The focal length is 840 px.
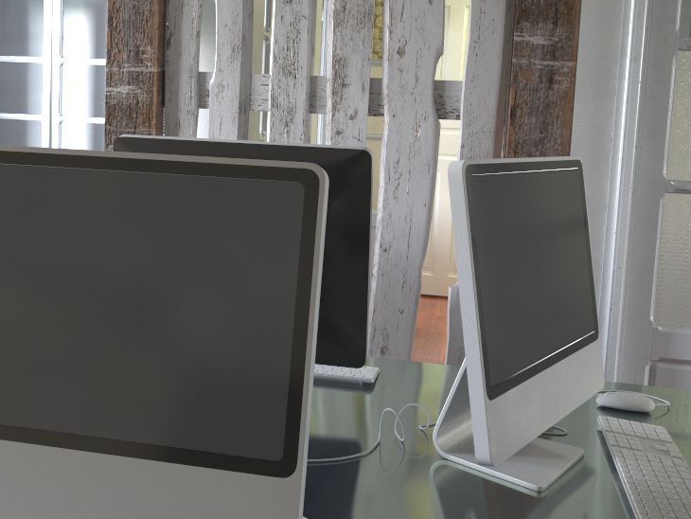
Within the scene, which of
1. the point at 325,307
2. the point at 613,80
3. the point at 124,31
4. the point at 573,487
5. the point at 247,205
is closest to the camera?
the point at 247,205

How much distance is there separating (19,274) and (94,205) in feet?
0.38

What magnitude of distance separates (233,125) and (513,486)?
5.50ft

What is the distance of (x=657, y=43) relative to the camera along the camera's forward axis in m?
2.42

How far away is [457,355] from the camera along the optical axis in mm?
2656

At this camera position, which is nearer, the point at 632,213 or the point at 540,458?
the point at 540,458

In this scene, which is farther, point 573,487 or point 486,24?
point 486,24

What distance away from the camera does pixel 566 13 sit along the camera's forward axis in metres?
2.40

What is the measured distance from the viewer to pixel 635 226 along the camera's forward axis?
251 centimetres

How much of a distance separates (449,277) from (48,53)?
3389 mm

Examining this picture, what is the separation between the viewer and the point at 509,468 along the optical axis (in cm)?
133

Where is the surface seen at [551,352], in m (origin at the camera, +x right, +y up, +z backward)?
(0.32, -0.15, -1.35)

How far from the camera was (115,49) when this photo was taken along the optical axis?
2632mm

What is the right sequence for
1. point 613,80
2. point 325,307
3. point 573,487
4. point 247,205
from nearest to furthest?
1. point 247,205
2. point 573,487
3. point 325,307
4. point 613,80

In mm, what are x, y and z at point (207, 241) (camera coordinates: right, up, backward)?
(-149, 19, -900)

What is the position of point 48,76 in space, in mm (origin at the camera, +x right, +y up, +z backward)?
(-2212, 1362, -6069)

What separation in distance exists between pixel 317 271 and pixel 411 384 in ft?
2.99

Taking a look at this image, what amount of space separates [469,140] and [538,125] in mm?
206

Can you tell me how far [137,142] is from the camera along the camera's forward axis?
4.95 ft

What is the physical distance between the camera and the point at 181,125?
2.68 meters

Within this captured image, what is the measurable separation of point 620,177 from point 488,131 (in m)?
0.40

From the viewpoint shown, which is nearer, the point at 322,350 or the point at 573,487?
the point at 573,487

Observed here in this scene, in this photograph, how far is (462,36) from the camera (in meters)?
5.85
